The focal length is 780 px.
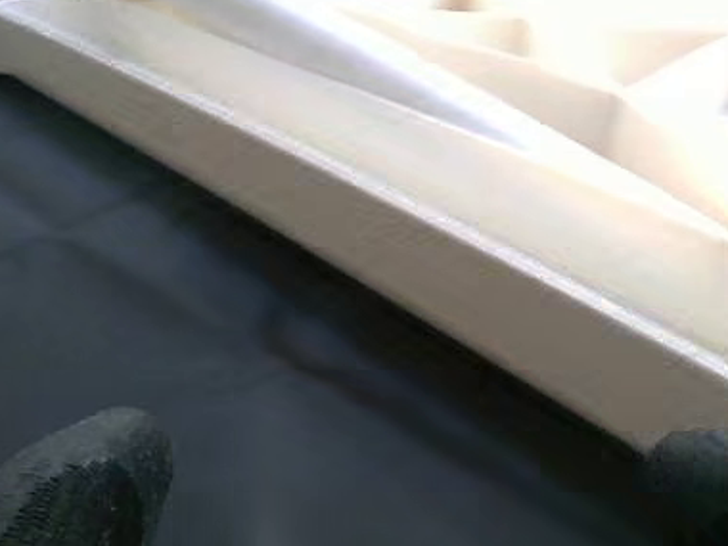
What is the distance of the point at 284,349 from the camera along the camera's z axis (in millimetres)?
237

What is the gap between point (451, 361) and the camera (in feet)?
0.77

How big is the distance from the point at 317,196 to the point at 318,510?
11.2 cm

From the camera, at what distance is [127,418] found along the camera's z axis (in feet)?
0.30

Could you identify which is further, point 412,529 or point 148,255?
point 148,255

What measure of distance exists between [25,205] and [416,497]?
0.20 m

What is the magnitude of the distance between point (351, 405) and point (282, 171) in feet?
0.31

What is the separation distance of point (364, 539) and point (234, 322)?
3.66 inches

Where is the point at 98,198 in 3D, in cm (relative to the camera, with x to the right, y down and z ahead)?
(-10.4, -2.9, 31.0)

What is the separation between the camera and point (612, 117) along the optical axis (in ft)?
1.00

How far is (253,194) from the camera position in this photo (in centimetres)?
29.0

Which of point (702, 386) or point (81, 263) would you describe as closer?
point (702, 386)

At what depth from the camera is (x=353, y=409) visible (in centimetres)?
21.4

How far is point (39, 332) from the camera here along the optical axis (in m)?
0.24

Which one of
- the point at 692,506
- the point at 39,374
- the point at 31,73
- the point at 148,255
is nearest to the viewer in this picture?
the point at 692,506

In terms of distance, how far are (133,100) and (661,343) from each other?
0.24m

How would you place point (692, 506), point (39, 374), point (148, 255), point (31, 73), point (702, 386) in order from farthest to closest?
point (31, 73) > point (148, 255) > point (39, 374) > point (702, 386) > point (692, 506)

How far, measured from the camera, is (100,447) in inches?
3.21

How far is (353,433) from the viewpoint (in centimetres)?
20.6

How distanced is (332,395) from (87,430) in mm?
136

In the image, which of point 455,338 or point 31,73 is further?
point 31,73

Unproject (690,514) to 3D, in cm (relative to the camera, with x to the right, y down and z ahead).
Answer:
(3.7, 2.7, 8.6)

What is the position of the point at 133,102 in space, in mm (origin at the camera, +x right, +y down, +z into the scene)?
(-97, -71, 337)
